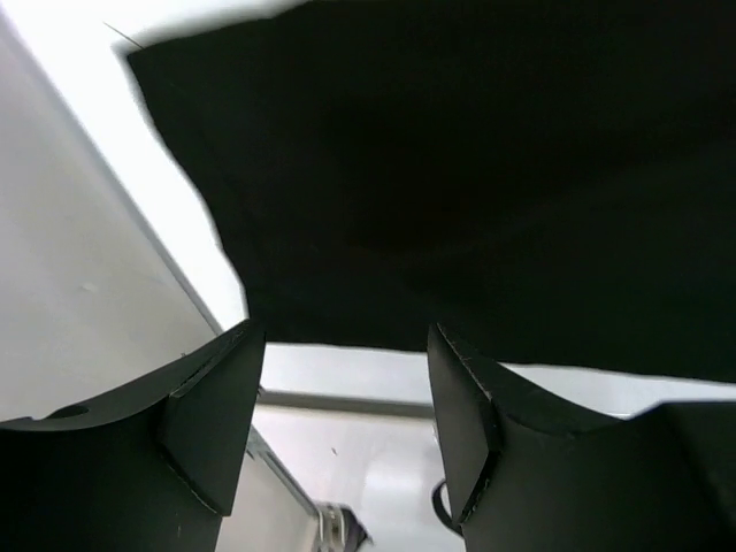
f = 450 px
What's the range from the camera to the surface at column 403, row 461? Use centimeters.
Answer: ~43.1 cm
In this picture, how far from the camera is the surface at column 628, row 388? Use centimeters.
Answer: ~28.6 cm
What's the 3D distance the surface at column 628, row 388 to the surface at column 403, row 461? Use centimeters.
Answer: ~22.1 cm
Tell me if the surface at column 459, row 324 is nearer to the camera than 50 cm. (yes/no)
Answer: Yes
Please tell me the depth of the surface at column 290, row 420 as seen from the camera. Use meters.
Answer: ~0.430 m
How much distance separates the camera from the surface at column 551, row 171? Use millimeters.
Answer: ~196 mm
